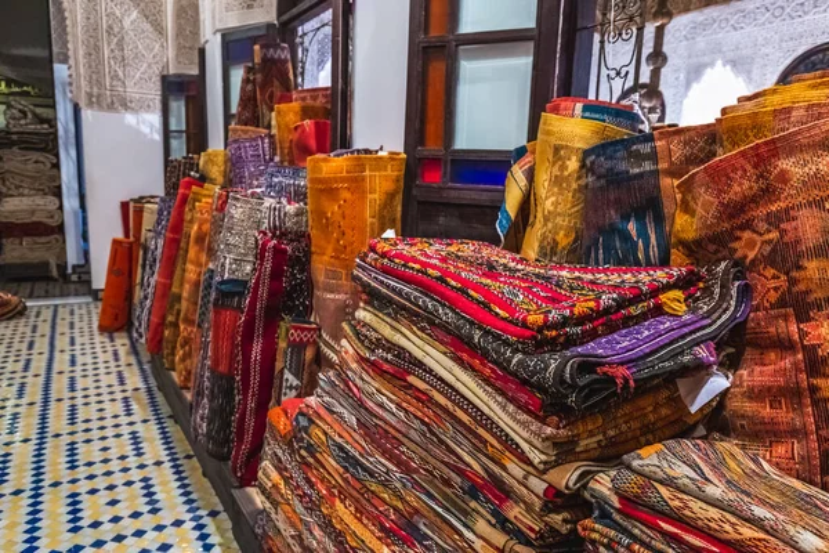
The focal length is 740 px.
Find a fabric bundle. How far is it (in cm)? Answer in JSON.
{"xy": [348, 224], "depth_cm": 264.9}
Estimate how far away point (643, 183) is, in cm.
189.0
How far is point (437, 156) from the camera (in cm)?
286.4
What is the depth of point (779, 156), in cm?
158.3
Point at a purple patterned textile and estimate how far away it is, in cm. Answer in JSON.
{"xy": [597, 354], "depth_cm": 145.9}
